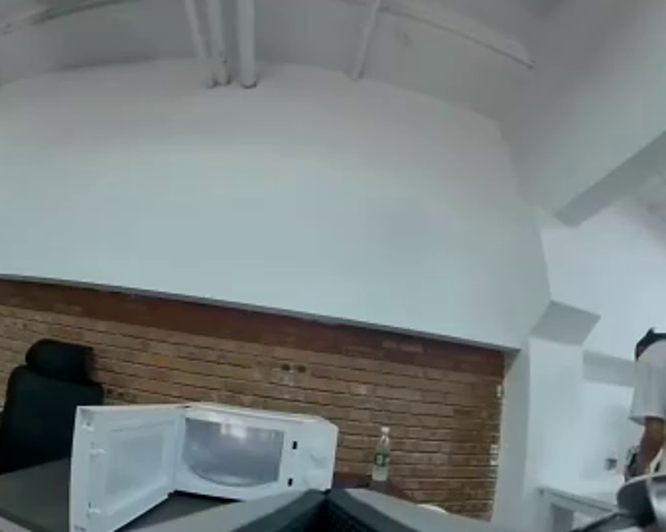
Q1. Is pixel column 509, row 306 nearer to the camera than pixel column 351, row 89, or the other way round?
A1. Pixel column 509, row 306

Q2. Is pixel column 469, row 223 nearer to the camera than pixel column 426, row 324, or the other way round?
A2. Pixel column 426, row 324

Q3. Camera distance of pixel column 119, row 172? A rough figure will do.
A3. ~1.4m

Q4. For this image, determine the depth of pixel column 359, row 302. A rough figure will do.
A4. ~1.3m

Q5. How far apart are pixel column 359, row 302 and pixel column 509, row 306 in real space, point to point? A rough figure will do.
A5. ~0.8m

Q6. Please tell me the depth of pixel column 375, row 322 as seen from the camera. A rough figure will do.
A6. ~1.3m

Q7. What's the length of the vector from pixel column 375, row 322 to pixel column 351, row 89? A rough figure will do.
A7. ~1.6m

